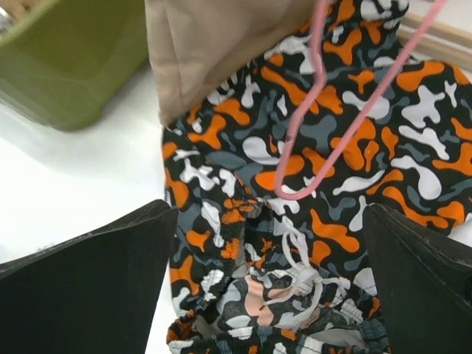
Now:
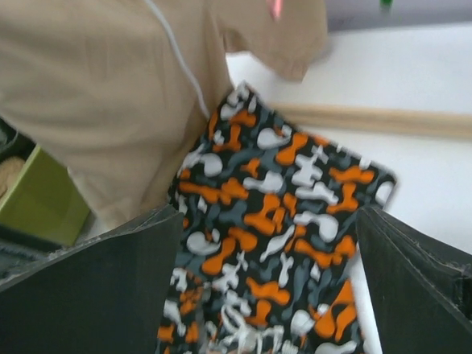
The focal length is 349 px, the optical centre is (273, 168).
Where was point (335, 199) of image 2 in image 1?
[445, 156]
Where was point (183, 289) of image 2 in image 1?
[229, 194]
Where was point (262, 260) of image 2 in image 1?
[334, 195]
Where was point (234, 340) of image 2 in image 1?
[287, 276]
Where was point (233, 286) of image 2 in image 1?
[292, 212]
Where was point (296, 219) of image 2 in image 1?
[394, 162]
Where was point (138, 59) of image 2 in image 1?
out of view
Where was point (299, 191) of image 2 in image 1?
[404, 129]
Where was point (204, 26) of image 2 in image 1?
out of view
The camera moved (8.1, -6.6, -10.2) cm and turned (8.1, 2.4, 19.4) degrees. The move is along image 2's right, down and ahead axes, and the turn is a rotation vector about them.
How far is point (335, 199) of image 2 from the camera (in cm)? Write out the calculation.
In image 1: (445, 156)
Lens distortion: small
With the camera's turn undone = (445, 156) rotated by (-8.1, -2.4, -19.4) degrees = (421, 151)
Disparity in x = 421 - 335 = 86 px
Pixels from centre = 421 - 273 = 148 px
Depth = (focal length * move right - pixels from centre * move ahead) / disparity = (349 * 8.1 - 148 * (-10.2)) / 86 = (2826.9 - (-1509.6)) / 86 = 4336.5 / 86 = 50.4 cm
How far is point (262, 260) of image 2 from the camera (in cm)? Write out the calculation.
In image 1: (334, 195)
Lens distortion: small
With the camera's turn undone = (334, 195) rotated by (-8.1, -2.4, -19.4) degrees = (334, 224)
Disparity in x = 334 - 262 = 72 px
Pixels from centre = 334 - 273 = 61 px
Depth = (focal length * move right - pixels from centre * move ahead) / disparity = (349 * 8.1 - 61 * (-10.2)) / 72 = (2826.9 - (-622.2)) / 72 = 3449.1 / 72 = 47.9 cm
